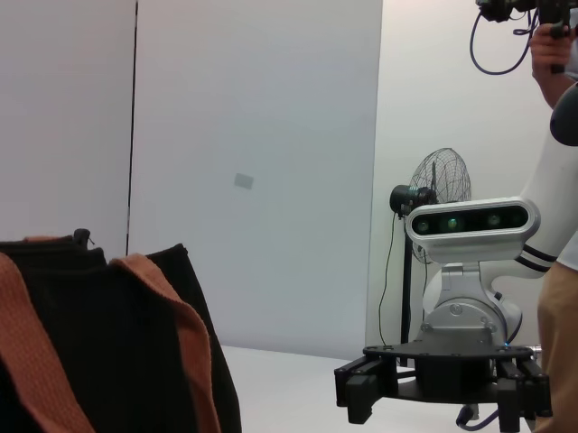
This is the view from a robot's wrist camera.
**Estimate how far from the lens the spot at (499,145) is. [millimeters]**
about 1945 mm

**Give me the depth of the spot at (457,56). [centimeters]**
about 194.9 cm

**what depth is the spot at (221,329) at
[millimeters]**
about 896 mm

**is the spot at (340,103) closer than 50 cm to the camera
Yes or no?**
no

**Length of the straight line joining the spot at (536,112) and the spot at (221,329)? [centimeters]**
about 153.0 cm

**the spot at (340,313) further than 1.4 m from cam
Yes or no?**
no

